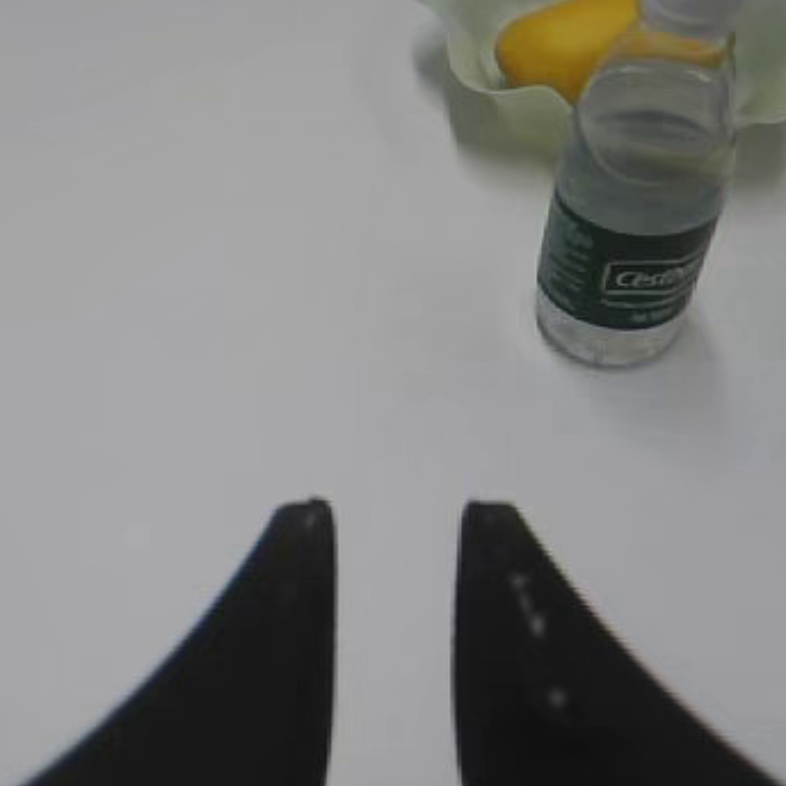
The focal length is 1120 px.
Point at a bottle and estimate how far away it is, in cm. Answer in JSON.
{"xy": [652, 147], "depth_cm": 37.2}
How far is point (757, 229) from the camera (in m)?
0.510
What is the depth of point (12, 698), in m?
0.351
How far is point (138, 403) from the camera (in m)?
0.431
